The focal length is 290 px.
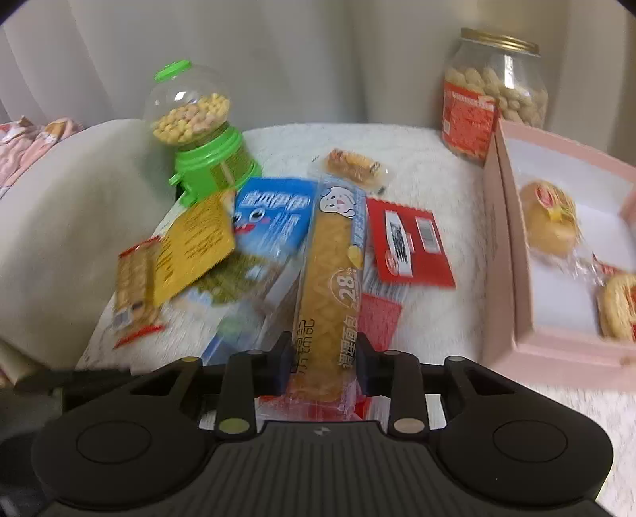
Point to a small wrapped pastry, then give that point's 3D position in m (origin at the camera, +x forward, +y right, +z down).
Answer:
(353, 165), at (0.267, 0.029, -0.095)

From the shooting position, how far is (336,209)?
0.198m

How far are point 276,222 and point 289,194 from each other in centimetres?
3.5

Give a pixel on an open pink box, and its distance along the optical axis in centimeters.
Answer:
[505, 278], 15.2 centimeters

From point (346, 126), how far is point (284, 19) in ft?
0.538

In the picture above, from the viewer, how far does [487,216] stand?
0.735 feet

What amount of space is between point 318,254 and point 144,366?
160mm

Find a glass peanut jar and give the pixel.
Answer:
(493,92)

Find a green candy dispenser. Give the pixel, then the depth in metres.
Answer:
[206, 159], 0.251 metres

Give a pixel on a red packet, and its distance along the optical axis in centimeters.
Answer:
(409, 243), 20.6 centimeters

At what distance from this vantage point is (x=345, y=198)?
205 mm

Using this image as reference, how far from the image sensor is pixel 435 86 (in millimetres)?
289

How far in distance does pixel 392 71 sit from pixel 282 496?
0.375m

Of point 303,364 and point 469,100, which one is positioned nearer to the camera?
point 303,364

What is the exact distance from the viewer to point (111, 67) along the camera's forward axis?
274 millimetres

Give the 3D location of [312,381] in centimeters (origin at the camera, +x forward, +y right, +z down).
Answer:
(13.6, -0.5, 5.5)

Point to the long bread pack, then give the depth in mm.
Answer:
(328,294), 155 mm

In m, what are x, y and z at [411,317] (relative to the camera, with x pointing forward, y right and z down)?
(0.191, 0.059, 0.034)

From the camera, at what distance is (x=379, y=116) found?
34.7 centimetres

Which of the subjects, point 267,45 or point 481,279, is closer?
point 481,279

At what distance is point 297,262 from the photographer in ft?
0.674

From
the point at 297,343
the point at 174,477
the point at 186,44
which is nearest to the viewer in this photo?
the point at 174,477

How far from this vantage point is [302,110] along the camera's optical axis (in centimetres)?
36.4
